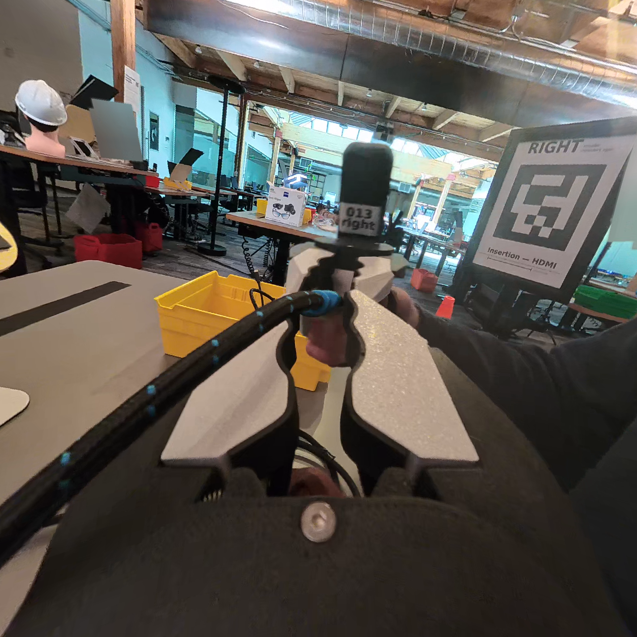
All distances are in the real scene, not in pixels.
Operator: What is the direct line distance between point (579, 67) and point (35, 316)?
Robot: A straight line from point (579, 67) to point (35, 316) would be 484.7 centimeters long.
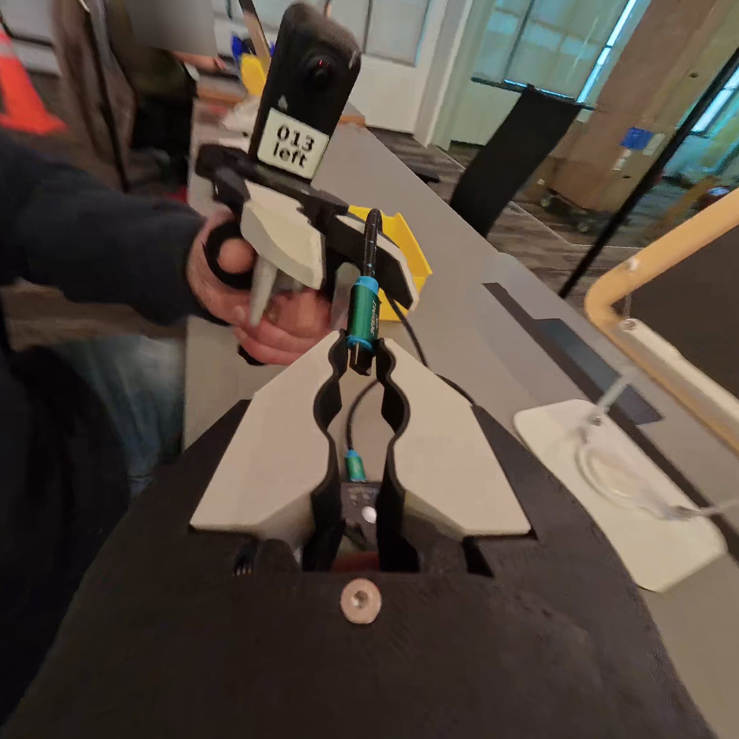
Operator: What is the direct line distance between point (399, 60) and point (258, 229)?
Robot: A straight line from point (399, 60) to point (258, 229) would be 568.8 centimeters long.
